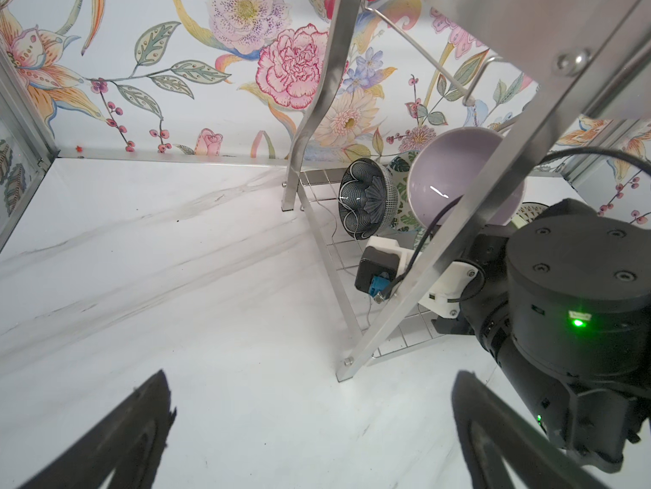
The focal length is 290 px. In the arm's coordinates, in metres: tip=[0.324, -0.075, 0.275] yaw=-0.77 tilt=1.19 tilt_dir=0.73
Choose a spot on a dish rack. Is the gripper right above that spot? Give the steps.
Dish rack: at (619, 42)
Where the gripper would land: (264, 462)
Gap right in the image ~ 0.086 m
Gap up in the image ~ 0.076 m
Image right, in the arm's axes = (cos(yaw), sin(yaw)) = (cos(-0.77), sin(-0.77)) = (0.718, -0.696)
Image up, in the arm's axes = (-sin(yaw), cos(yaw)) = (0.696, 0.718)
Move = gap right * image right + gap up * image up = 0.086 * (0.718, -0.696) + 0.076 * (0.696, 0.718) = (0.115, -0.005) m
Goal = tip + move = (0.324, -0.075) + (0.115, -0.005) = (0.439, -0.080) m
Distance to move = sqrt(0.115**2 + (-0.005)**2) = 0.115 m
Lined up (within 0.02 m)? 0.115 >= 0.02, so no
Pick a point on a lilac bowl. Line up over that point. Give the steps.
Lilac bowl: at (445, 169)
Where the gripper would land: (264, 462)
Gap right in the image ~ 0.184 m
Gap up in the image ~ 0.254 m
Image right, in the arm's axes = (cos(yaw), sin(yaw)) = (cos(-0.77), sin(-0.77)) = (0.718, -0.696)
Image up, in the arm's axes = (-sin(yaw), cos(yaw)) = (0.696, 0.718)
Move = gap right * image right + gap up * image up = 0.184 * (0.718, -0.696) + 0.254 * (0.696, 0.718) = (0.309, 0.054) m
Goal = tip + move = (0.324, -0.075) + (0.309, 0.054) = (0.633, -0.021) m
Distance to move = sqrt(0.309**2 + 0.054**2) = 0.314 m
Lined up before the move (within 0.02 m)? 0.314 >= 0.02, so no
